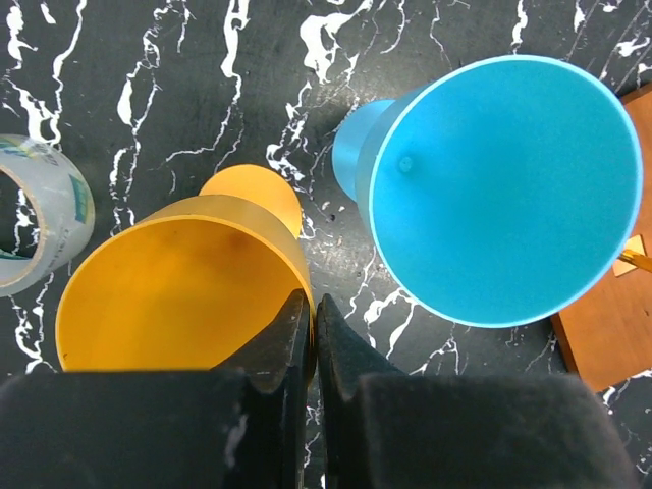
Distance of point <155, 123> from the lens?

Estimated at 25.9 cm.

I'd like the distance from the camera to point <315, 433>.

It's about 34.0 cm away.

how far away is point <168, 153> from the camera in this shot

Somewhere near 26.5 cm.

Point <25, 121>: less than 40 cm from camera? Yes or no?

yes

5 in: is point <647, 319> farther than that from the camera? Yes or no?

yes

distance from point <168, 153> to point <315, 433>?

Just about 25.4 cm.

